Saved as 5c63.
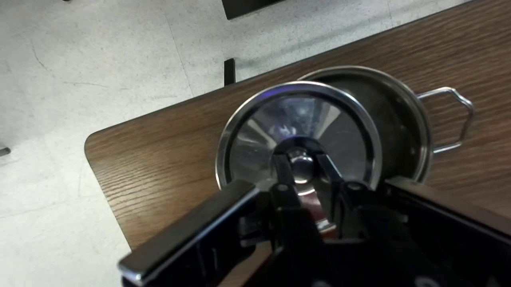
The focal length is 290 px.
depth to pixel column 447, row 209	10.6 centimeters
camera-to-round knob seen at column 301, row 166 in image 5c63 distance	16.1 centimeters
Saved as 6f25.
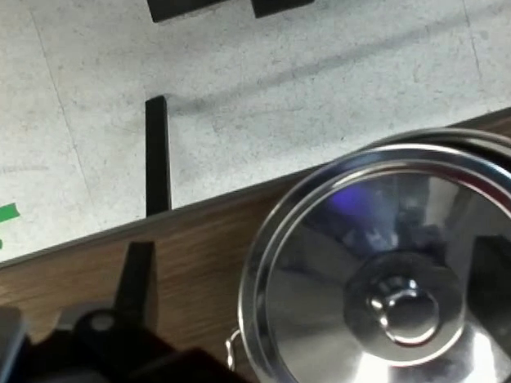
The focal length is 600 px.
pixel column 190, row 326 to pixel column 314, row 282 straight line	6.7 centimeters
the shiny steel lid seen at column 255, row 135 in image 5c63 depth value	18.6 centimeters
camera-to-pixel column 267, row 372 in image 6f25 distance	18.0 centimeters
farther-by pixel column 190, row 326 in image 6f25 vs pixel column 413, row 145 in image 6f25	5.0 centimeters
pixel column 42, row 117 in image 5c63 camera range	102.7 centimeters
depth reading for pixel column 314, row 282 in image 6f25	17.8 centimeters
